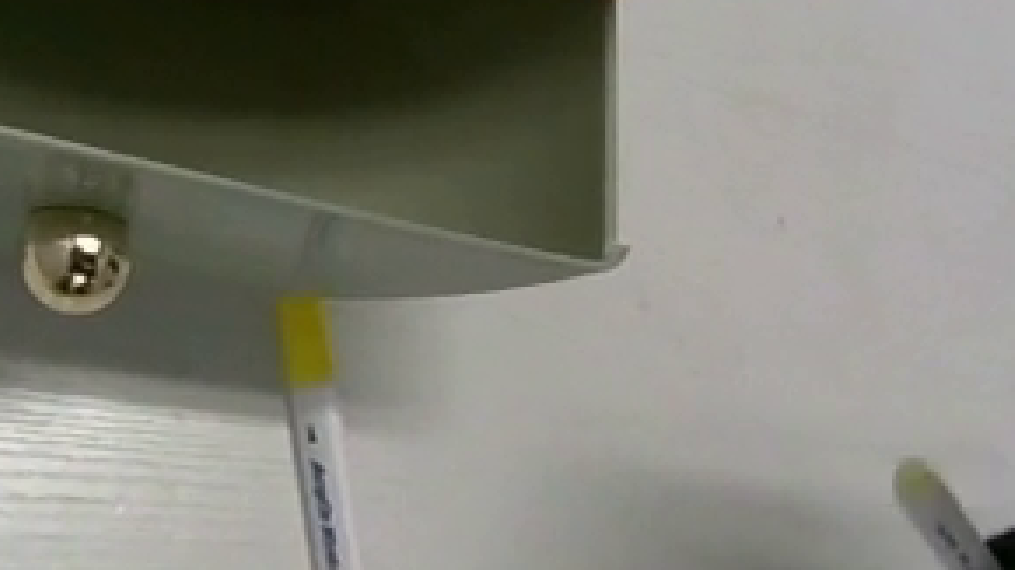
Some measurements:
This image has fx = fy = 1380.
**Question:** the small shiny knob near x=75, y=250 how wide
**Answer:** 2.0cm

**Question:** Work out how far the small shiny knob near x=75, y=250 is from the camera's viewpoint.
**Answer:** 26.6cm

